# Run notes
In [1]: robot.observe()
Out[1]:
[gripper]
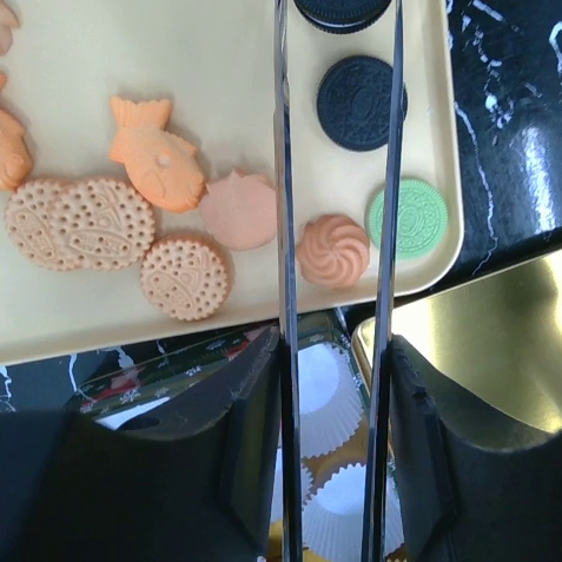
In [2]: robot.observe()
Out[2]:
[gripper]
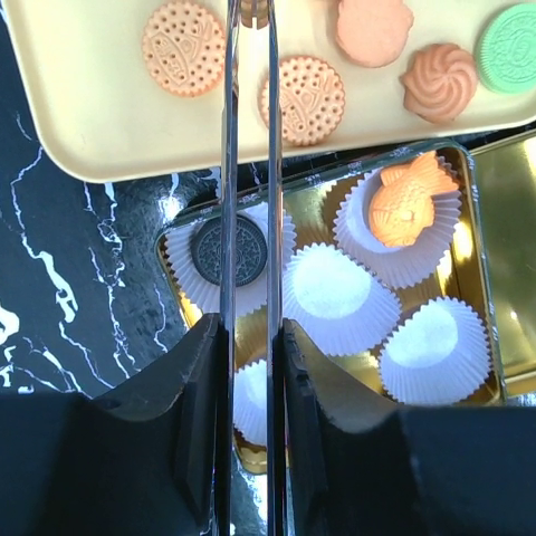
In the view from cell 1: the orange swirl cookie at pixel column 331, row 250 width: 4.0 cm
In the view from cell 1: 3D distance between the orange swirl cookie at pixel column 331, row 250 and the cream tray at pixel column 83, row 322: 14.9 cm
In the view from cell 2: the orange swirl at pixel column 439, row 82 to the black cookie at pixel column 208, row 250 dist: 16.2 cm
